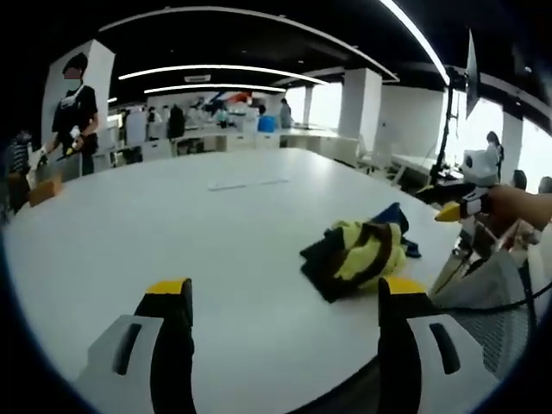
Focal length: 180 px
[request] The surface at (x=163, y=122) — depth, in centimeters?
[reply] 181.2 cm
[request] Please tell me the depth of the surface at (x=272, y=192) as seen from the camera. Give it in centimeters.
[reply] 57.2 cm
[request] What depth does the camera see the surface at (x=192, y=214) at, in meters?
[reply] 0.420 m
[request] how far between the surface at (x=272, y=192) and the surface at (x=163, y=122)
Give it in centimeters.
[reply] 220.4 cm
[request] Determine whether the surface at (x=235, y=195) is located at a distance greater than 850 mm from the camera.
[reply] nope
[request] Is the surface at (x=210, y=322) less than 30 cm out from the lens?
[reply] yep
